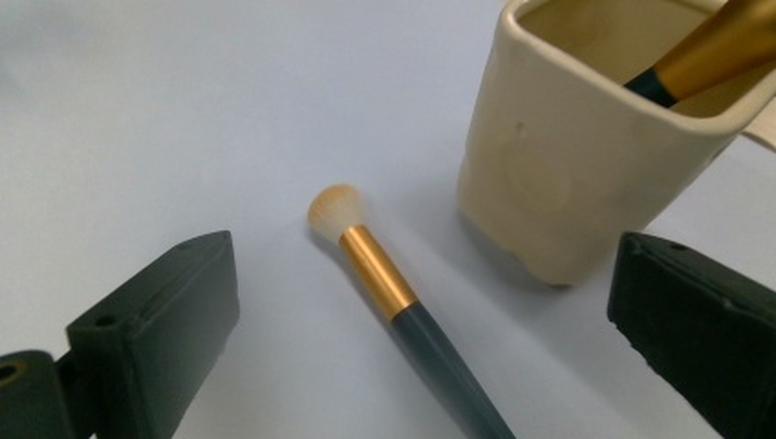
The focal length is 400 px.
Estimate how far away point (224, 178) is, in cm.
23.1
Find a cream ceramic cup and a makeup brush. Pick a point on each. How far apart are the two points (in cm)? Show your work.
Cream ceramic cup: at (582, 160), depth ≈ 13.2 cm
Makeup brush: at (729, 46), depth ≈ 12.6 cm
Gap across the image ≈ 5.7 cm
Depth gap = 13.2 − 12.6 = 0.6 cm
Straight-line distance = √(gap across the image² + depth gap²) = √(5.7² + 0.6²) = 5.7 cm
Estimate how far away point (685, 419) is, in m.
0.16
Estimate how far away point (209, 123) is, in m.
0.26
